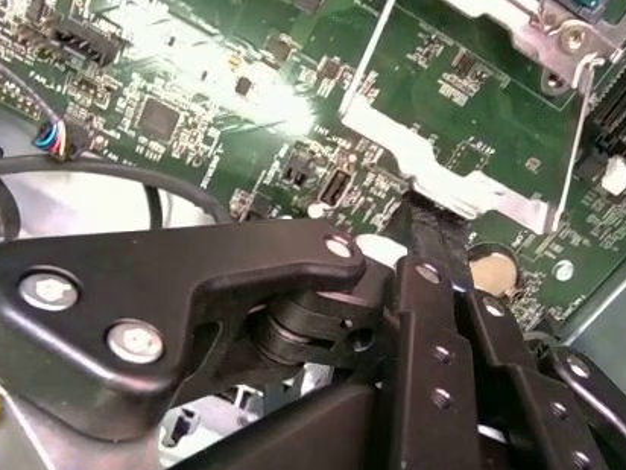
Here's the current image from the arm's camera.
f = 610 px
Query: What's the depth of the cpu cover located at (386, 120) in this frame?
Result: 19.1 centimeters
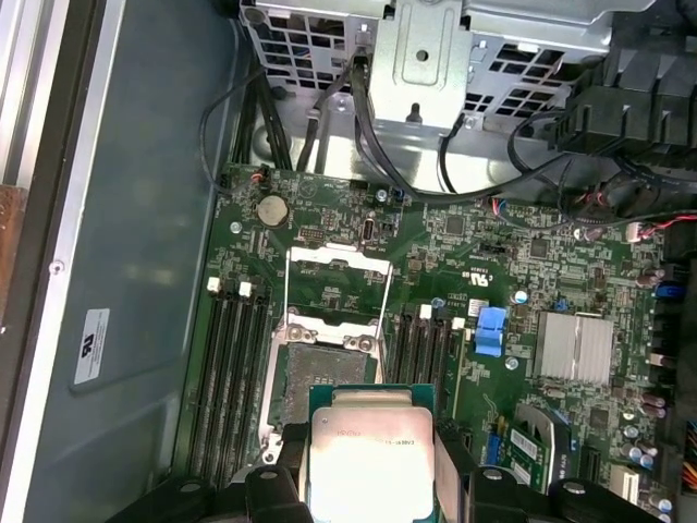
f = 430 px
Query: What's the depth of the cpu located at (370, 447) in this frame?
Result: 14.5 centimeters
